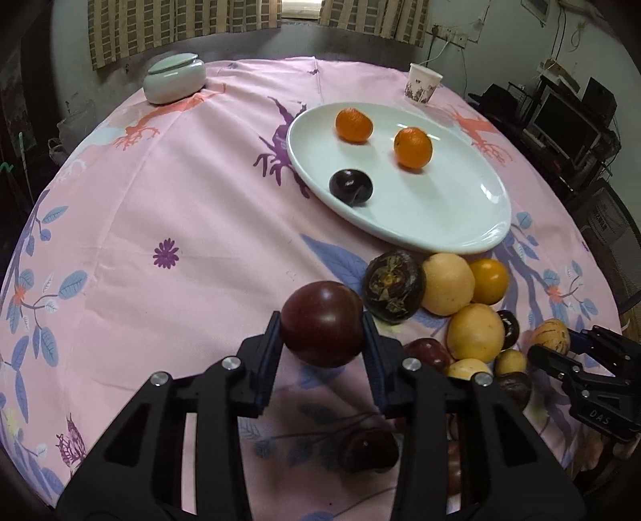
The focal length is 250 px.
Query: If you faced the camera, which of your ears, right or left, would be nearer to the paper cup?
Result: left
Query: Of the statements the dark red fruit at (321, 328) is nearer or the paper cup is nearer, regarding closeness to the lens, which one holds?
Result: the dark red fruit is nearer
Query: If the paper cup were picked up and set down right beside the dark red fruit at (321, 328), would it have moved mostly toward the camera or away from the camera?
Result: toward the camera
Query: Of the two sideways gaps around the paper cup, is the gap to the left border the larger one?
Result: yes
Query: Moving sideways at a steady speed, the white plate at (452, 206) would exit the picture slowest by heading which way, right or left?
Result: left
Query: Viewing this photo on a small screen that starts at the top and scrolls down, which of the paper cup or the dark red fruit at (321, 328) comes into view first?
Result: the paper cup
